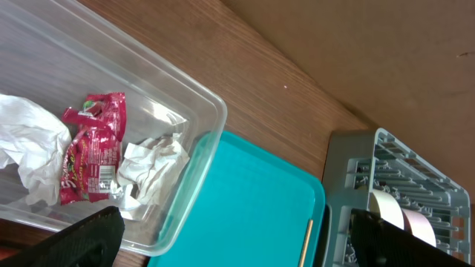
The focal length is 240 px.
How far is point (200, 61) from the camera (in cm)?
40.1
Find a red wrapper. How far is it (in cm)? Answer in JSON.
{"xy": [93, 158], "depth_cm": 28.6}
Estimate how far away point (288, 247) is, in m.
0.447
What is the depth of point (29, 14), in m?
0.280
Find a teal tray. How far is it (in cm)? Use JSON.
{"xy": [261, 197], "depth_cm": 43.0}
